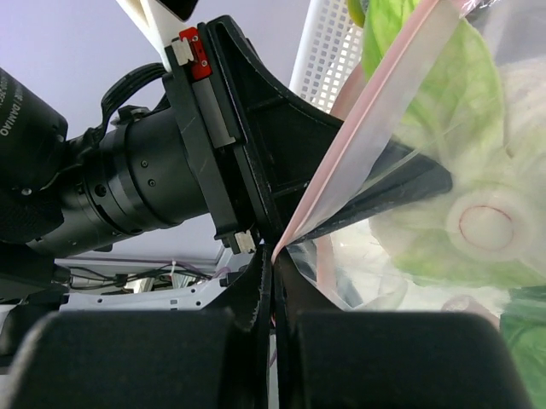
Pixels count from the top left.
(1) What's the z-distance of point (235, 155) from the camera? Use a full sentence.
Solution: The photo places point (235, 155) at a depth of 13.9 centimetres.
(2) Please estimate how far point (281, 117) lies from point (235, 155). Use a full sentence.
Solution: The estimated distance from point (235, 155) to point (281, 117) is 2.6 centimetres.
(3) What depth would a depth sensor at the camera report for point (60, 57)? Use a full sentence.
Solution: In camera coordinates, point (60, 57) has a depth of 45.6 centimetres.
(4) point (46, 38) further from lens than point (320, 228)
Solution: yep
